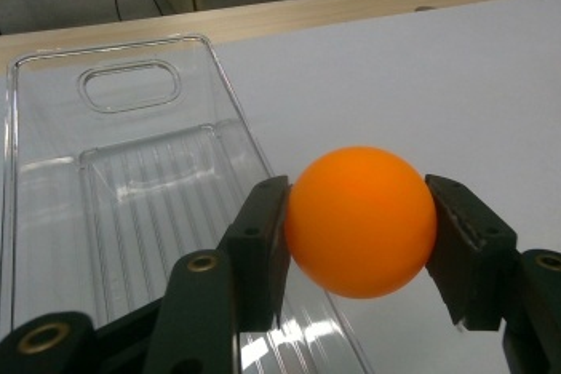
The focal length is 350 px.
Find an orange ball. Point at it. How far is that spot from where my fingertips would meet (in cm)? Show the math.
Where the fingertips would meet: pixel (352, 205), depth ~ 11.4 cm
Orange ball: pixel (362, 208), depth ~ 7.2 cm
Forward = object depth - fingertip depth = 7.2 - 11.4 = -4.2 cm
Right of the fingertips ~ -0.2 cm
Down from the fingertips ~ -0.2 cm
Distance = sqrt(forward**2 + right**2 + down**2) = sqrt((-4.2)**2 + (-0.2)**2 + (-0.2)**2) = 4.2 cm
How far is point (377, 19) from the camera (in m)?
0.40
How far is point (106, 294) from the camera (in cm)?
18.5
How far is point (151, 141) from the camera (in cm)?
24.9
